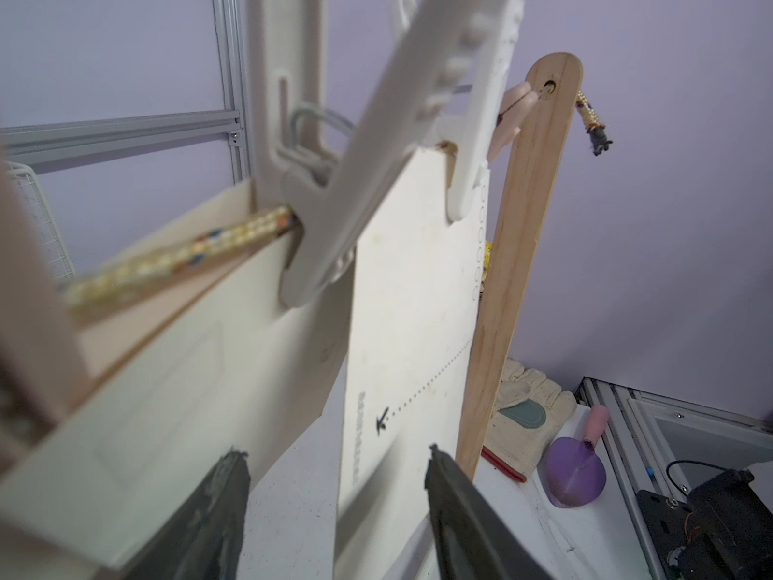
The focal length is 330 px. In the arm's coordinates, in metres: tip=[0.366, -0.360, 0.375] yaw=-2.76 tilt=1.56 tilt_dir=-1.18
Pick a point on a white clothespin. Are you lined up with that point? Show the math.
White clothespin: at (287, 77)
Where the gripper would land if it went straight down: (343, 469)
Error right in the image ≈ -0.013 m
Error up in the image ≈ 0.015 m
Image right, in the arm's axes = (cos(yaw), sin(yaw)) = (cos(-2.76), sin(-2.76)) = (-0.928, -0.372)
Image up, in the arm's axes = (-sin(yaw), cos(yaw)) = (0.372, -0.928)
Move = error right × image right + error up × image up = -0.013 × (-0.928, -0.372) + 0.015 × (0.372, -0.928) = (0.018, -0.009) m
Target = tip + move = (0.366, -0.360) + (0.018, -0.009) = (0.384, -0.369) m
Distance to move = √(0.018² + (-0.009)²) = 0.02012 m
Lined up (within 0.02 m)? 0.02012 ≥ 0.02, so no
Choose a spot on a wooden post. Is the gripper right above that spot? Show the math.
Wooden post: at (554, 77)
Where the gripper would land if it went straight down: (343, 469)
Error right in the image ≈ 0.114 m
Error up in the image ≈ 0.147 m
Image right, in the arm's axes = (cos(yaw), sin(yaw)) = (cos(-2.76), sin(-2.76)) = (-0.928, -0.372)
Image up, in the arm's axes = (-sin(yaw), cos(yaw)) = (0.372, -0.928)
Move = error right × image right + error up × image up = 0.114 × (-0.928, -0.372) + 0.147 × (0.372, -0.928) = (-0.051, -0.179) m
Target = tip + move = (0.366, -0.360) + (-0.051, -0.179) = (0.315, -0.539) m
Distance to move = √((-0.051)² + (-0.179)²) = 0.186 m
Lined up (within 0.02 m)? 0.186 ≥ 0.02, so no
